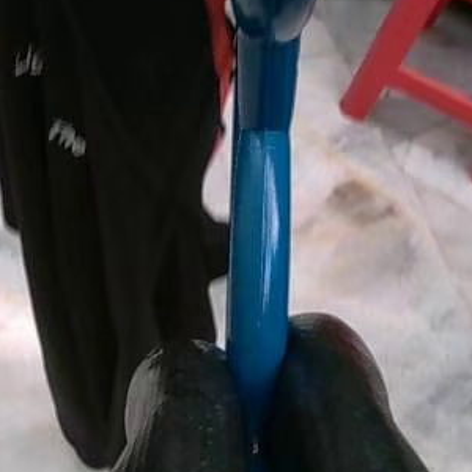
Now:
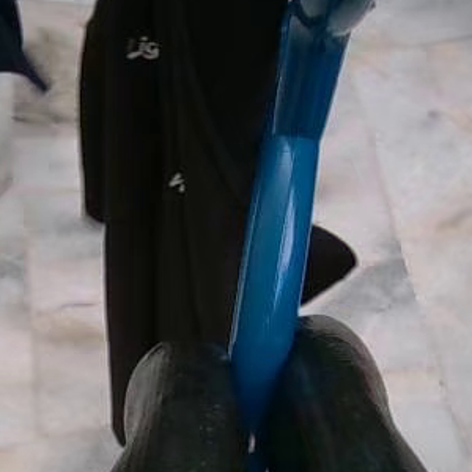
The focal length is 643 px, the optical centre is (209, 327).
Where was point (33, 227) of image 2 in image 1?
out of view
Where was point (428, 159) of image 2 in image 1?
hidden
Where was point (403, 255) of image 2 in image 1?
hidden
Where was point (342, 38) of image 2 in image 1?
on the gripper
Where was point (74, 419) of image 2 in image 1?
out of view
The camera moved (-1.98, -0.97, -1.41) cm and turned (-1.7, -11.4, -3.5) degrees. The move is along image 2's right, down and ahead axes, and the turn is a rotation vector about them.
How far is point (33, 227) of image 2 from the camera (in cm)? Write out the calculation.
Same point in image 1: out of view, so can't triangulate
Depth by eye ≈ 110.4 cm
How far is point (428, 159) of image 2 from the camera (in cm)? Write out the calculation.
Same point in image 1: hidden, so can't triangulate
Depth by eye ≈ 113.1 cm
